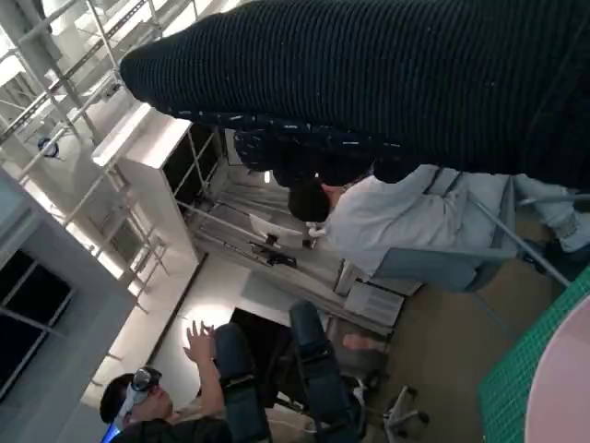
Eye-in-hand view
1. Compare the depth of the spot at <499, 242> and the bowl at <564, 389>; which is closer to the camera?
bowl at <564, 389>
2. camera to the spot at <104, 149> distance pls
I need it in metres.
2.70
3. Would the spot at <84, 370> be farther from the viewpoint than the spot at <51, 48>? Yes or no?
Yes
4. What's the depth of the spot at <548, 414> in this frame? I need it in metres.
0.28
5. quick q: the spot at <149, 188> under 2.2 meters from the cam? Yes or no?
No
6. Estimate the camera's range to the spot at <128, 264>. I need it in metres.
4.01
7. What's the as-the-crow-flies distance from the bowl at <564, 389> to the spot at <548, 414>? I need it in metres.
0.02
